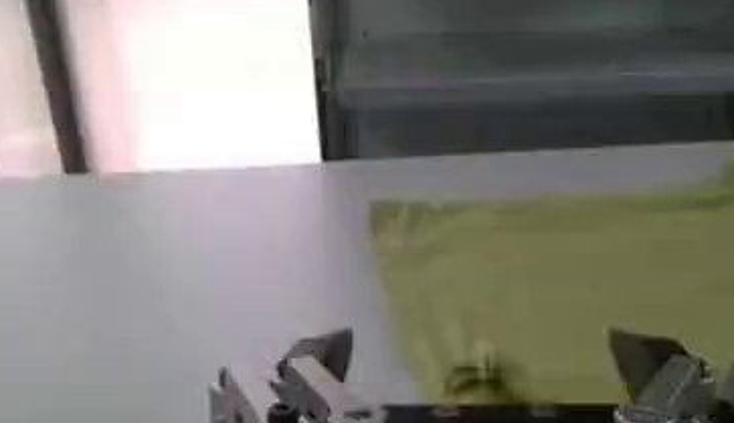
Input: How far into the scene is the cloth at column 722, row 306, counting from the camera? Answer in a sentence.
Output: I'd say 13.2 inches.
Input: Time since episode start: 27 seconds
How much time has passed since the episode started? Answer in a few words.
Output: 27 seconds
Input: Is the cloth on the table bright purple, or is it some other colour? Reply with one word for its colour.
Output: Green
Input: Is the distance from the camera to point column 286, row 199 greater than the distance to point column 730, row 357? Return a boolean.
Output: True
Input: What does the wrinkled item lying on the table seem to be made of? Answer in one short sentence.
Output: It seems to be made of fabric.
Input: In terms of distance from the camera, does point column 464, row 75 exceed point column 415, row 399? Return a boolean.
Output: True
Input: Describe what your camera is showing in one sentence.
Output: A yellowish-green cloth lies on a pale tabletop in front of my open gripper, with a bright area and a dark area beyond the table's edge.
